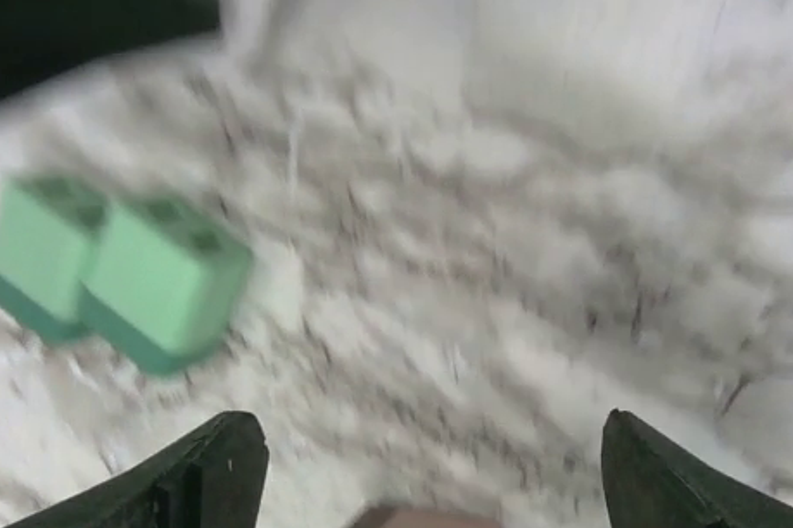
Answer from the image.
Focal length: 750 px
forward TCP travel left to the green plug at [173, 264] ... 7.6 cm.
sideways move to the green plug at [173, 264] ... 7.7 cm to the left.
